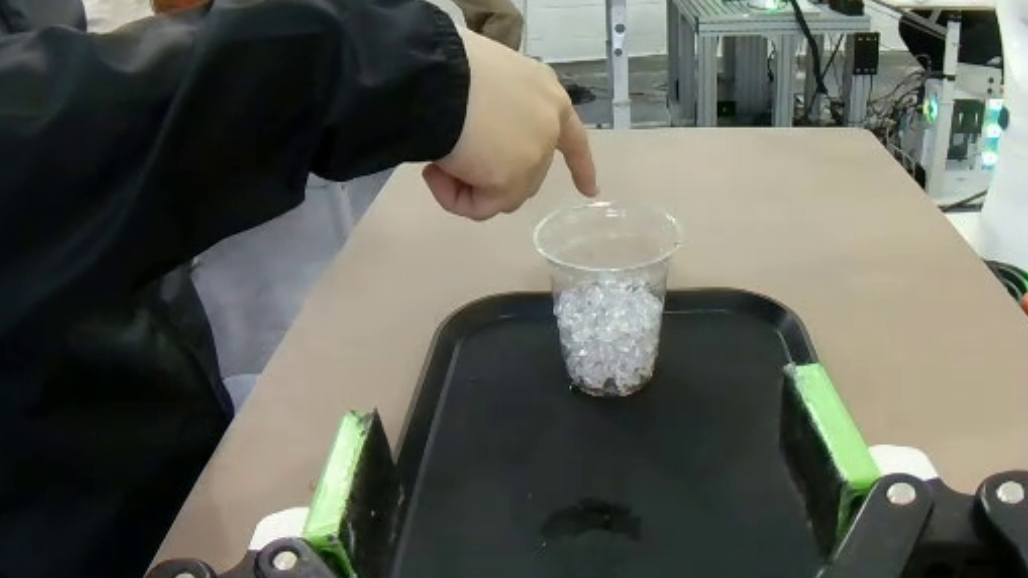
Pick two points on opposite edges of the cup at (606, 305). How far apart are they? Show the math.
Actual size ≈ 12.5 cm
Endpoints: (606, 203), (606, 395)
Apparent size = 395 - 203 = 192 px
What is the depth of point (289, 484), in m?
0.393
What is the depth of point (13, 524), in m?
0.308
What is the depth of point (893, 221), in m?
0.681
